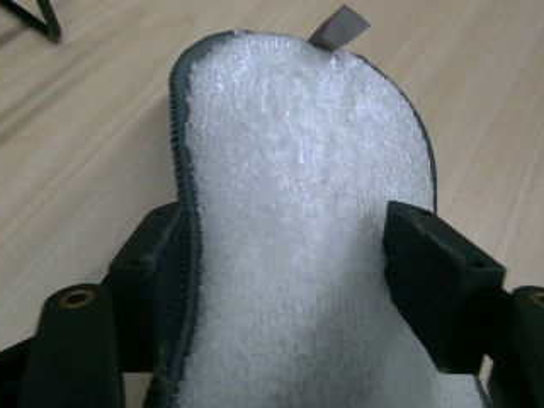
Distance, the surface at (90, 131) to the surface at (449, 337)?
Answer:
about 127 millimeters
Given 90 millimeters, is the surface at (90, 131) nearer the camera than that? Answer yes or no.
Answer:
no
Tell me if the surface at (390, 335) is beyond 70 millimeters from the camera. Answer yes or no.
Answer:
yes
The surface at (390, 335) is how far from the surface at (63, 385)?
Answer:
about 75 millimeters
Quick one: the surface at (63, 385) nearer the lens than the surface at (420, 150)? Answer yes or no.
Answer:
yes
